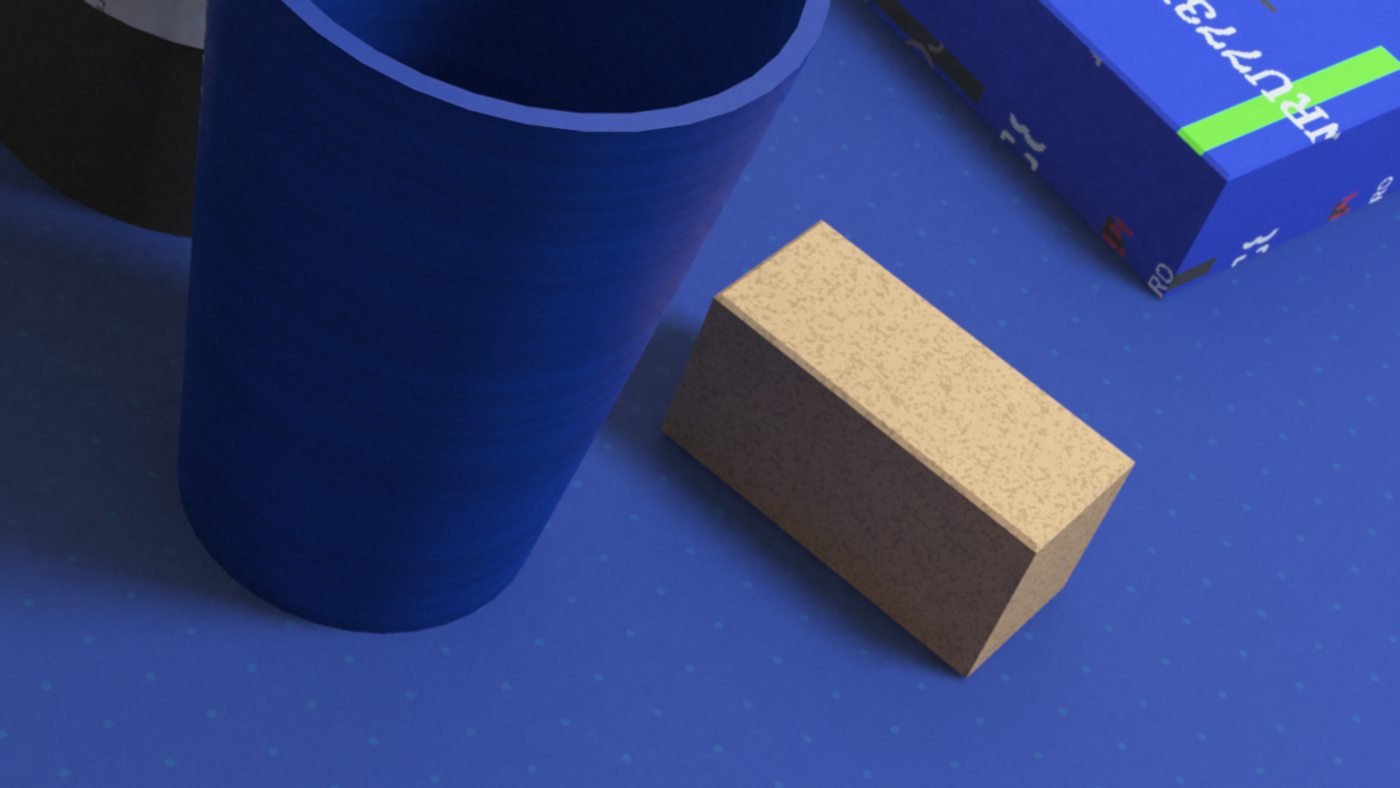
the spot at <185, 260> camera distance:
19 inches.
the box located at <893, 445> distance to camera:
18 inches.
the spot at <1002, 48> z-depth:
21 inches.
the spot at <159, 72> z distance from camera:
18 inches.
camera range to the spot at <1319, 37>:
21 inches.
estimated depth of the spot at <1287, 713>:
19 inches.
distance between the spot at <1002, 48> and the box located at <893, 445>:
5 inches.
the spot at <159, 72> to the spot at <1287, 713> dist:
8 inches.
